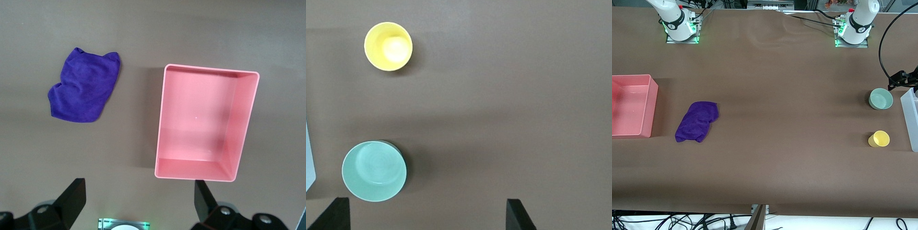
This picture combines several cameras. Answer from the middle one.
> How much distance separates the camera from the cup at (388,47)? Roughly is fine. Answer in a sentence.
The depth is 48 centimetres.
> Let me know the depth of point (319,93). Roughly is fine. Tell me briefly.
About 50 centimetres from the camera.
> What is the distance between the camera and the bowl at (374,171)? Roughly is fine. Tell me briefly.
52 centimetres.
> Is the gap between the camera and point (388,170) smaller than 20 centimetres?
nope
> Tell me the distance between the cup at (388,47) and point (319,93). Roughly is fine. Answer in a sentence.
It comes to 17 centimetres.
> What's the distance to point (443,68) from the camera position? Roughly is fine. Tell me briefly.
Estimated at 51 centimetres.
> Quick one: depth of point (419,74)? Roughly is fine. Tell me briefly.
Depth: 51 centimetres.
